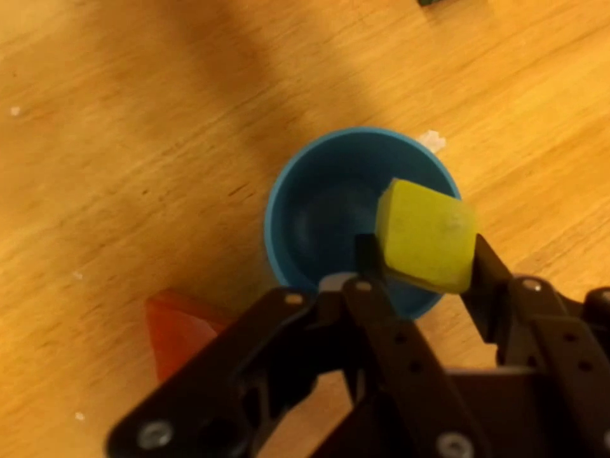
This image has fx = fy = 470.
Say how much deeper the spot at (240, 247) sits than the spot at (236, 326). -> Close to 161 millimeters.
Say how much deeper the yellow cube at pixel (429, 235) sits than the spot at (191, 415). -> Close to 67 millimeters.
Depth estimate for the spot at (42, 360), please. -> Maybe 265 millimeters.
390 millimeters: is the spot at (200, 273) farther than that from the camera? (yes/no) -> No.
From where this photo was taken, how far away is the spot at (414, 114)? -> Depth: 274 millimeters.
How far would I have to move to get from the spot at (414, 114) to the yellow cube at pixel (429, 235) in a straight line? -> Looks like 145 millimeters.
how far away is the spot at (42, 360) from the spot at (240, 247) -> 122 millimeters or so.
